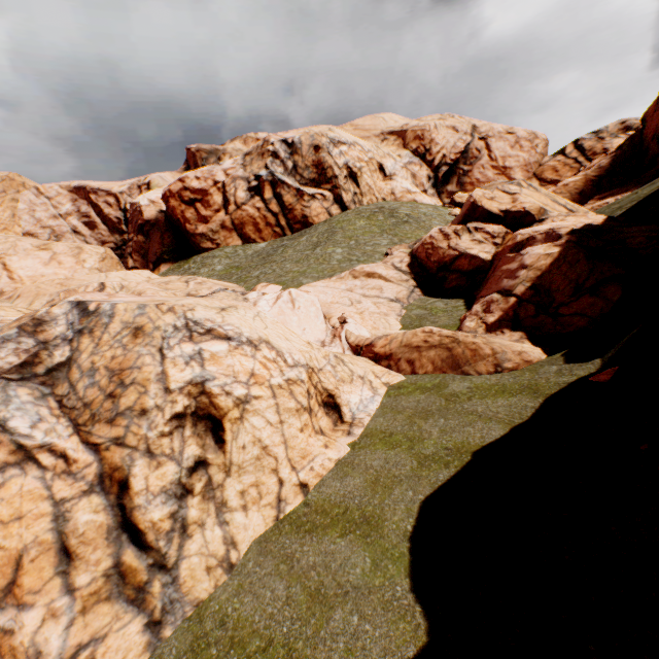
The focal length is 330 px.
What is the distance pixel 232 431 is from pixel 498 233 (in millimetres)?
21183

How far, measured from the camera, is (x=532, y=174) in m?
61.3

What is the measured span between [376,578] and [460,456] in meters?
3.91

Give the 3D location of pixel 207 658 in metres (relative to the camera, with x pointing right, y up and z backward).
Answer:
(-2.36, -6.36, -6.37)

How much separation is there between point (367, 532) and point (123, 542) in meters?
5.35

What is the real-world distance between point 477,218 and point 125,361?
23.9 m

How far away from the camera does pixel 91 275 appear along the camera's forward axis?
30.7 meters

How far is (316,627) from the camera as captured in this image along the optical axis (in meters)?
6.27

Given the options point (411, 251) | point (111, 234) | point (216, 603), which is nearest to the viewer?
point (216, 603)

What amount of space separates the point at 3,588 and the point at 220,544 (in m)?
3.99

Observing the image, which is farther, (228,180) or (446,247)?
(228,180)

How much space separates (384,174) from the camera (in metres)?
57.2

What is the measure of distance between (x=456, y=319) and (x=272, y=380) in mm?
12297

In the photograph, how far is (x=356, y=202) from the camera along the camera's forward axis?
50.5 m

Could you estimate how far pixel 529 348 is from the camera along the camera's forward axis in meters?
12.4

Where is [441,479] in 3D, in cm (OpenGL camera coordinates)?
(292, -392, -862)

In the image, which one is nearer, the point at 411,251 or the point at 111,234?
the point at 411,251

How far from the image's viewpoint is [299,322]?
659 inches

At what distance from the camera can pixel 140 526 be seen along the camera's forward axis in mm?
7129

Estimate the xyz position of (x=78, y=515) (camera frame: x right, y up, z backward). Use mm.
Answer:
(-5306, -3933, -6973)

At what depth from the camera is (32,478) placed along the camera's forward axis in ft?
22.6

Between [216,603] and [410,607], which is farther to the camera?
[216,603]

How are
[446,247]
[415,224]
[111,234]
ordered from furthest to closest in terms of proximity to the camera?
[111,234], [415,224], [446,247]
